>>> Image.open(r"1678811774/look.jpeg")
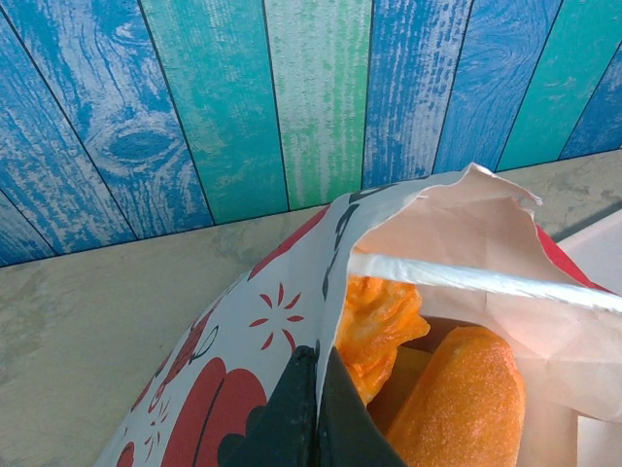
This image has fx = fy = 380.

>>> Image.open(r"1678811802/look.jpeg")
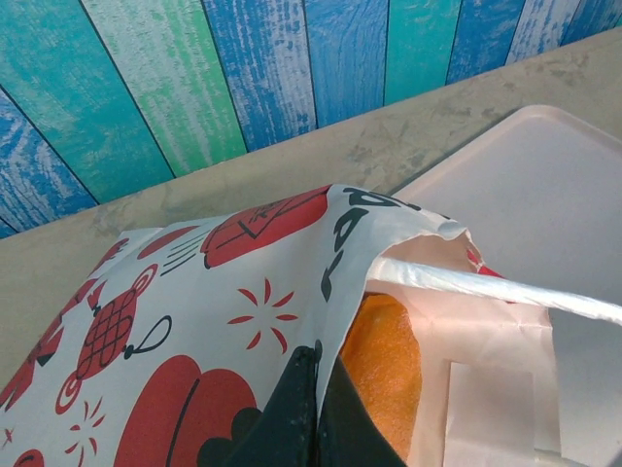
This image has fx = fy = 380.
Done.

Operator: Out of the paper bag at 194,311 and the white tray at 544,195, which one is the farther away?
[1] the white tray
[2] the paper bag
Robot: 1
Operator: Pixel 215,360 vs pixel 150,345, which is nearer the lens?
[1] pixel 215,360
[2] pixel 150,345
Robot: 1
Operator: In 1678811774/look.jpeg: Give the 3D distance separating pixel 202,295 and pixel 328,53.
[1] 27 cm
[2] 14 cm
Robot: 1
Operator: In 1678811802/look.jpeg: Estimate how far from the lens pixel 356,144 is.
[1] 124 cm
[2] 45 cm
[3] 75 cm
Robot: 2
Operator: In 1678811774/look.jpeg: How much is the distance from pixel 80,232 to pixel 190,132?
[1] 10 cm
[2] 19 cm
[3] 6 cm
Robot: 2
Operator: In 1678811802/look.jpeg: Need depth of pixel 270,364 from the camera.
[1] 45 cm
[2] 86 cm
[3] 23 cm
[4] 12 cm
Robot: 4
